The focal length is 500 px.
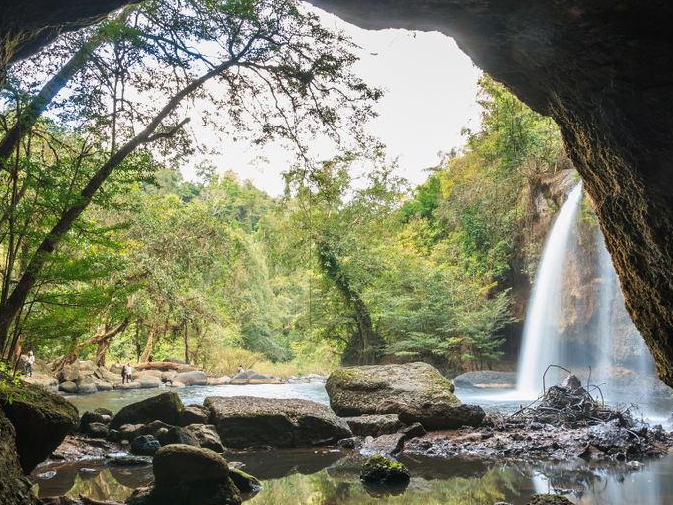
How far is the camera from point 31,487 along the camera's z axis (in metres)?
3.90

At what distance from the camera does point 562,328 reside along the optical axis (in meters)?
19.5

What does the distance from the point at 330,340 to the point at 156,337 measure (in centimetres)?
1019

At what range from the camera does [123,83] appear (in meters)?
8.30

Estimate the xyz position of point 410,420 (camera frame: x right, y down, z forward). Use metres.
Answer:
(1.46, 3.33, 10.14)

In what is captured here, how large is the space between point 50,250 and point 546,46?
21.9ft

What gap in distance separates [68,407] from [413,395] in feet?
22.3

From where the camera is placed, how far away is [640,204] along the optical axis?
3734mm

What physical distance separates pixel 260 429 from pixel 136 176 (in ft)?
17.0

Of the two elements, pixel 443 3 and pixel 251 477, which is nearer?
pixel 443 3

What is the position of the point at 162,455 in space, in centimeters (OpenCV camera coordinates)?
(-200, 233, 580)

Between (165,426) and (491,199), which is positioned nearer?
(165,426)

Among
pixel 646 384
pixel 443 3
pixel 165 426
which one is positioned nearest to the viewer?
pixel 443 3

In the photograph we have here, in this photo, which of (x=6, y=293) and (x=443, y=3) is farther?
(x=6, y=293)

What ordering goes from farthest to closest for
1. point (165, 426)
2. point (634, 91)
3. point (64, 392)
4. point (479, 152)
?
point (479, 152) > point (64, 392) > point (165, 426) > point (634, 91)

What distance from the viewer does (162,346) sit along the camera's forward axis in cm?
3370

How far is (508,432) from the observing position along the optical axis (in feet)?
31.3

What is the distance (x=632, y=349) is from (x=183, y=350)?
28.1 metres

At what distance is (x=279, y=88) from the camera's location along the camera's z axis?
30.5ft

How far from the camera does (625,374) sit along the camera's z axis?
16.9 meters

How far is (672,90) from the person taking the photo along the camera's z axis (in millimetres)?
3249

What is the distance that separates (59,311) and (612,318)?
1725cm

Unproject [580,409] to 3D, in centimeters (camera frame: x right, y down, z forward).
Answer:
(480, 309, 1016)
